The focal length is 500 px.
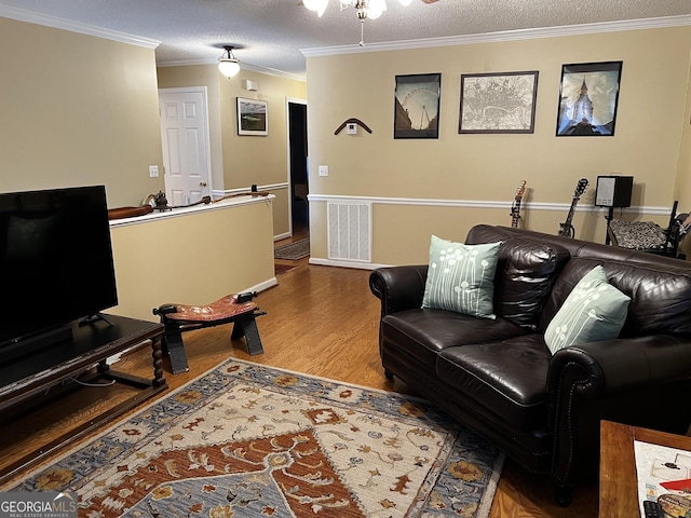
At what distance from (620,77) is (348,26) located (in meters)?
2.45

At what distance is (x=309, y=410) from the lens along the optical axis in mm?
2639

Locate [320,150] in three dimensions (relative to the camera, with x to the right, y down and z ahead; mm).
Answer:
(-290, -1241, 5680)

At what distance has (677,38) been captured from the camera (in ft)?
13.8

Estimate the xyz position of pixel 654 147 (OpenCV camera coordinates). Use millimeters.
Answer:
(2750, -993, 4414)

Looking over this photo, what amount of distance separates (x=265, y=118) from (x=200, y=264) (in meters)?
3.54

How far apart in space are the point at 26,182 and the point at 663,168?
5.42m

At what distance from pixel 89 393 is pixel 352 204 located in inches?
137

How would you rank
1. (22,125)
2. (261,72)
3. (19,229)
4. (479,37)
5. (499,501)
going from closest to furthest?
(499,501) < (19,229) < (22,125) < (479,37) < (261,72)

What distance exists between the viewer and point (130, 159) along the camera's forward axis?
4.93 meters

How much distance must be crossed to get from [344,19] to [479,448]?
3.45 metres

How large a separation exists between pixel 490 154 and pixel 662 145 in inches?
57.7

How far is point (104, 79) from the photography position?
457 centimetres

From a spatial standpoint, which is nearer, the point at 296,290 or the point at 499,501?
the point at 499,501

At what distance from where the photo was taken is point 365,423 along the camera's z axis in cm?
252

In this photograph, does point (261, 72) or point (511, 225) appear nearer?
point (511, 225)

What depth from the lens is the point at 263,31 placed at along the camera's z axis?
182 inches

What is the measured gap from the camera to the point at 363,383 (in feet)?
9.69

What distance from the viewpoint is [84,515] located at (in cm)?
189

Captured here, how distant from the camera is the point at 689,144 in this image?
416 cm

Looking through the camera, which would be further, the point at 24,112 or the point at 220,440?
the point at 24,112

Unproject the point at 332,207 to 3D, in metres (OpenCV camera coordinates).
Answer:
(-0.16, -0.59, 5.73)

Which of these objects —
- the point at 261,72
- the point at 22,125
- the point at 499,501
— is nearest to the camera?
the point at 499,501
